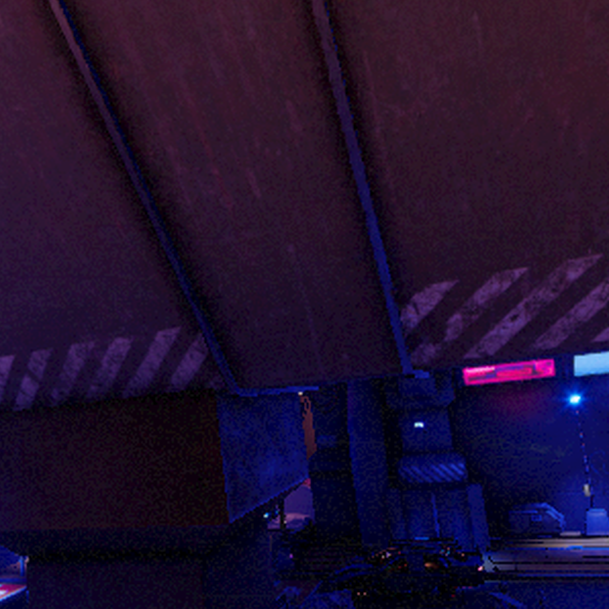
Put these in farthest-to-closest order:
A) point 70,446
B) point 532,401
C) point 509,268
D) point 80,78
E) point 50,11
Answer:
point 532,401
point 70,446
point 509,268
point 80,78
point 50,11

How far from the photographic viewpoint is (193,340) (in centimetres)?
531

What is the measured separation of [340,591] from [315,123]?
20570 millimetres

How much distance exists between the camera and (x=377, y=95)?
3.99 m

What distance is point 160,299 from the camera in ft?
16.6

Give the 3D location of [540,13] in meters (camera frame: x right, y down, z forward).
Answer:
(1.16, -1.50, 3.70)

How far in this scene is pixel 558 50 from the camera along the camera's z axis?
3.81 metres

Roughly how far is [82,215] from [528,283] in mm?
3128

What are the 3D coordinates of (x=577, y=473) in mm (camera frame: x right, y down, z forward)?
(11980, 7753, 32633)

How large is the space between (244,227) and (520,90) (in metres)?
1.84

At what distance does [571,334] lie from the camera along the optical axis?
5001 mm

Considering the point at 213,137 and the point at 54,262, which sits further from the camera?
the point at 54,262

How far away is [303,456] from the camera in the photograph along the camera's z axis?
8184 millimetres

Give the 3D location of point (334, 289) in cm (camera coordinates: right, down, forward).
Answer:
(17, -11, 489)

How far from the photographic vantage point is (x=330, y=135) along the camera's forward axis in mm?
4152

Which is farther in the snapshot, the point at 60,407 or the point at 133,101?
the point at 60,407

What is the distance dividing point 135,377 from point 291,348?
4.76 ft

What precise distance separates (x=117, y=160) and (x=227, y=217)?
85cm

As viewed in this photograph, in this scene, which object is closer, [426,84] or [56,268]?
[426,84]

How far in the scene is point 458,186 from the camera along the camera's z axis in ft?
14.2

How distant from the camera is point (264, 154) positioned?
4.25 metres

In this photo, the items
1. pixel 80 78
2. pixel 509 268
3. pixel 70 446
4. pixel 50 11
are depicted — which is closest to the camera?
pixel 50 11

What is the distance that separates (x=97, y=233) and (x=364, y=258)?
1.95 metres
